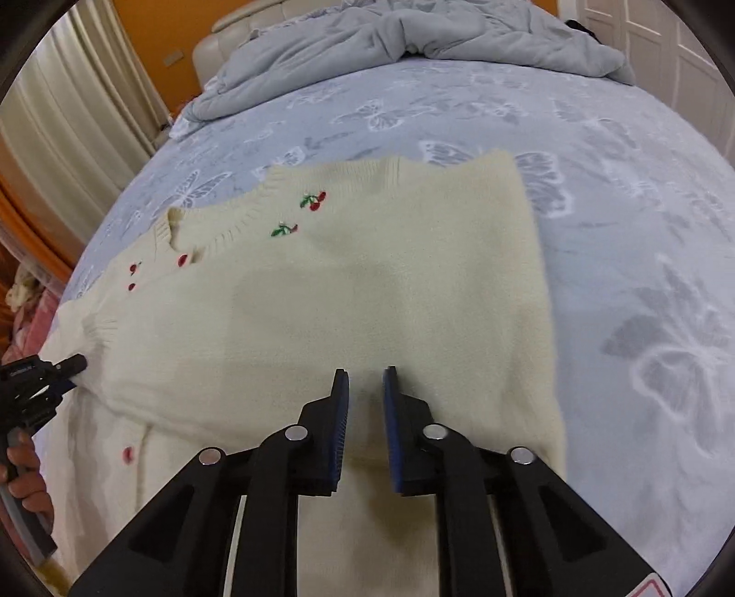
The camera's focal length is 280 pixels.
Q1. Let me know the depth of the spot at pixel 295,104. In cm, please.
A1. Depth: 42.2 centimeters.

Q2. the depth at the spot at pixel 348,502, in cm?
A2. Around 9.9 centimeters.

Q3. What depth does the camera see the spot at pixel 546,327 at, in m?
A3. 0.110 meters from the camera.

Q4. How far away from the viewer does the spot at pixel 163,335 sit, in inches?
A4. 6.6 inches, roughly.

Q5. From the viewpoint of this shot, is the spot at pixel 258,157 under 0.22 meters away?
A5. No

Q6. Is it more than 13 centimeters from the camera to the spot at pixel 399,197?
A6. Yes

